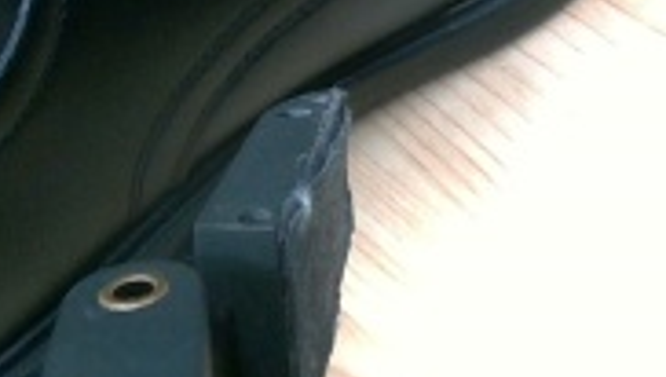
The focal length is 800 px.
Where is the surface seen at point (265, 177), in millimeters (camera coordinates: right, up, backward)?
(-6, 1, -81)

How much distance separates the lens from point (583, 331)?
16.0 centimetres

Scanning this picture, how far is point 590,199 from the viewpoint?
6.75 inches

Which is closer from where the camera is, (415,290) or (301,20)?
(301,20)

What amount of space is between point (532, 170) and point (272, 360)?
0.386 feet

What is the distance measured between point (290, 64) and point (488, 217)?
56 mm

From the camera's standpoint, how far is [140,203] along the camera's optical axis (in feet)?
0.544

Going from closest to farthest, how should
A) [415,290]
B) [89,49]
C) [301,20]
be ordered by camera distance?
[89,49] → [301,20] → [415,290]

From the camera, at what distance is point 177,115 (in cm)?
15.5

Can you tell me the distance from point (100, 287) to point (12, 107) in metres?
0.071

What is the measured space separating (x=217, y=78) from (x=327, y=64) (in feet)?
0.092

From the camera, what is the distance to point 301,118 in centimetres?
9.3

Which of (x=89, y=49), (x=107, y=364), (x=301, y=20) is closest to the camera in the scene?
(x=107, y=364)

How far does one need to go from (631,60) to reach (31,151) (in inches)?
5.13

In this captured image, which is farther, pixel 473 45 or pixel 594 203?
pixel 473 45

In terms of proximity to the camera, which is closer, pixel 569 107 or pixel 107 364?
pixel 107 364

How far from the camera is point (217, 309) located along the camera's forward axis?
0.075 metres

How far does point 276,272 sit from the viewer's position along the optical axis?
0.073 m

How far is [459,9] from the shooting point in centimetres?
18.4

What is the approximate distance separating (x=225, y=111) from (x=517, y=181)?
68 millimetres

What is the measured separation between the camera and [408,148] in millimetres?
196

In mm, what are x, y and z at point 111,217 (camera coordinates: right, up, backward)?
(-42, -5, -163)

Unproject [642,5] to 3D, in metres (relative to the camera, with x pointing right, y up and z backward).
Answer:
(0.077, 0.046, -0.188)
